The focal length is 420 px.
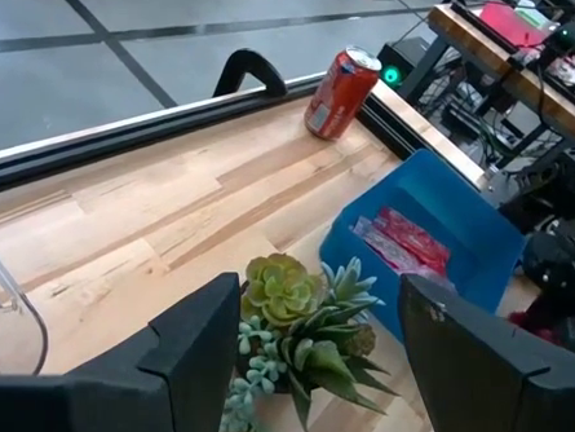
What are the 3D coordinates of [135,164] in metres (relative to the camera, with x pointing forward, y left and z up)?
(0.436, 0.159, 0.053)

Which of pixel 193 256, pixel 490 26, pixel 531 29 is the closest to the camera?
pixel 193 256

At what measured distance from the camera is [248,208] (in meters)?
0.469

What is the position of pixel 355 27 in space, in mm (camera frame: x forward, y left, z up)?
(3512, -570, 1570)

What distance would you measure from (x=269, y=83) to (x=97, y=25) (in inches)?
73.60

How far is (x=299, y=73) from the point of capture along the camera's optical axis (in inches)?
103.55

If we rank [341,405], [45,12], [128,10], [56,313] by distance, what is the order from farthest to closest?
1. [128,10]
2. [45,12]
3. [341,405]
4. [56,313]

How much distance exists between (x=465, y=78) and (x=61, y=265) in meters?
2.631

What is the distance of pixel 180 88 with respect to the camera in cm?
201.9

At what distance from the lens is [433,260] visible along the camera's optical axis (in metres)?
0.531

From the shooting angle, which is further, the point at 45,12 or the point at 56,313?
the point at 45,12

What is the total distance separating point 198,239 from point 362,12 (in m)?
4.001

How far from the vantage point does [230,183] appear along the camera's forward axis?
483mm

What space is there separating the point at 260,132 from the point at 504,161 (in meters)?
2.338

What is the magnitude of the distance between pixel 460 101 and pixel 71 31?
6.979 feet

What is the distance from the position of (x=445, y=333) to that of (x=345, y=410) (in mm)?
324

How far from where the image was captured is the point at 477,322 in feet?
0.249

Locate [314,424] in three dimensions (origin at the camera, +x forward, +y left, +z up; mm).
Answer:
(346, -22, -175)

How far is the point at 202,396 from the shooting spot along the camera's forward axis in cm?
7.3

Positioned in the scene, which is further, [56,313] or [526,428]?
[56,313]

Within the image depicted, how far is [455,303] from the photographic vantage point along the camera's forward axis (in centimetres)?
8.4

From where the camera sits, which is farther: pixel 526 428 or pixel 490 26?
pixel 490 26

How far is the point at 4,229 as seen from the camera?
0.335 metres
